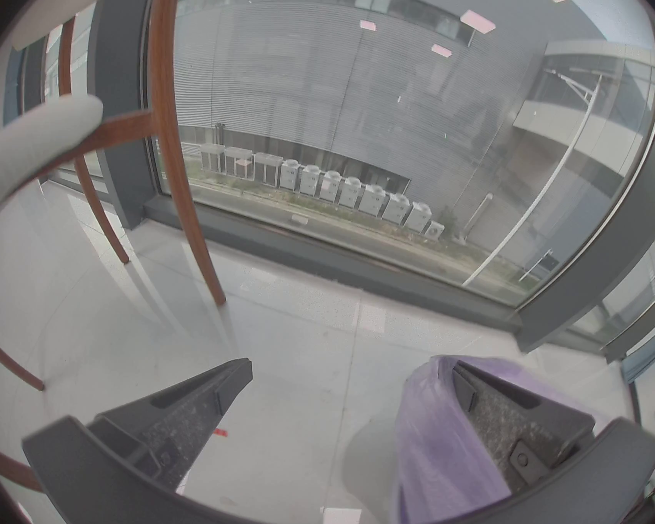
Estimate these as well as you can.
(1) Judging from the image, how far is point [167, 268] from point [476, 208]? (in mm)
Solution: 791
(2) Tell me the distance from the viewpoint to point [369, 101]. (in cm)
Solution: 31.9
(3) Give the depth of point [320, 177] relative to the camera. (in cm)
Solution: 44.7
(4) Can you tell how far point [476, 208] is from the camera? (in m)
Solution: 0.396
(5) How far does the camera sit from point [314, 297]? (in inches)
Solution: 19.7
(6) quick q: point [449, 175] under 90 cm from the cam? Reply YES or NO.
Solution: YES
